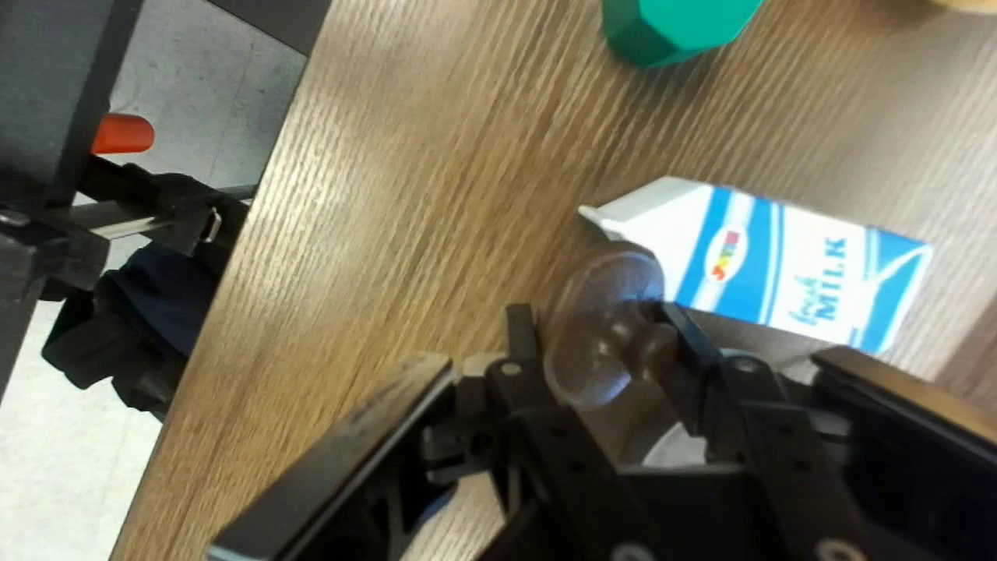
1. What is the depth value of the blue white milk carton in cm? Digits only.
17.9
